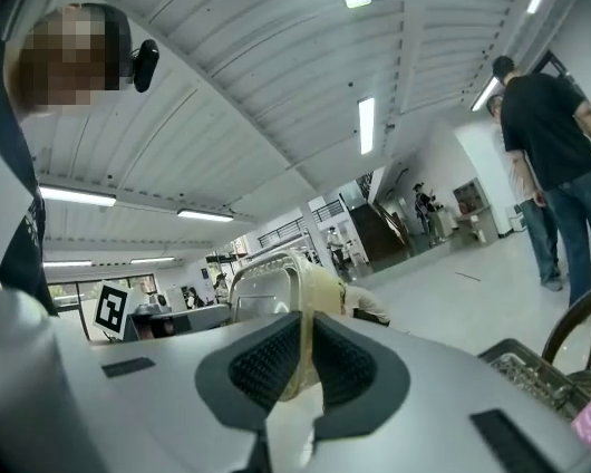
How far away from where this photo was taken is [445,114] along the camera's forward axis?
210.8cm

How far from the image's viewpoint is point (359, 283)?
3673 millimetres

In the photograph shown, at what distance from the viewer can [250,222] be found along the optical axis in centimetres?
447.4

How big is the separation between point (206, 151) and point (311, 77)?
1511mm

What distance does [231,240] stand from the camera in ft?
16.198

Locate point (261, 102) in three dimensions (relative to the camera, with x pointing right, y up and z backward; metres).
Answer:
(-0.385, 1.434, -1.495)

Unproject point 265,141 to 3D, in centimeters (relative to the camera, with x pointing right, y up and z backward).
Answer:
(-37.7, 117.4, -189.3)

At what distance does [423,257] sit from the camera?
312.6 centimetres

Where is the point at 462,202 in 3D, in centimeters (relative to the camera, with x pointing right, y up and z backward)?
(356.5, 71.0, -260.2)

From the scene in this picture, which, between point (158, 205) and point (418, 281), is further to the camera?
point (418, 281)

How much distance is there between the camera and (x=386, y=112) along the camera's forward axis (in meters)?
2.103

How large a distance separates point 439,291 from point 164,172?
4.101 metres

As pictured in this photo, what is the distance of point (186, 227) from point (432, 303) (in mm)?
4810

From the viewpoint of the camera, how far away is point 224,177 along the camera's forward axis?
254.9cm

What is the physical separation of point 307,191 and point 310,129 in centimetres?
205.6

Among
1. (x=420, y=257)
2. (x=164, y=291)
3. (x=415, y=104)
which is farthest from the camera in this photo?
(x=164, y=291)

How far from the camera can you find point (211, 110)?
137.8cm

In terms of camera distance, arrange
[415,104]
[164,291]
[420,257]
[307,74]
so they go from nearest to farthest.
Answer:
1. [307,74]
2. [415,104]
3. [420,257]
4. [164,291]

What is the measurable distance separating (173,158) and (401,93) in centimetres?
310.9

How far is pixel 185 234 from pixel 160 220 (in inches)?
45.38

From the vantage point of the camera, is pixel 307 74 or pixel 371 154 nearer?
pixel 307 74

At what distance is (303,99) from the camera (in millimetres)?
1621

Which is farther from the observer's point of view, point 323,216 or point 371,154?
point 323,216
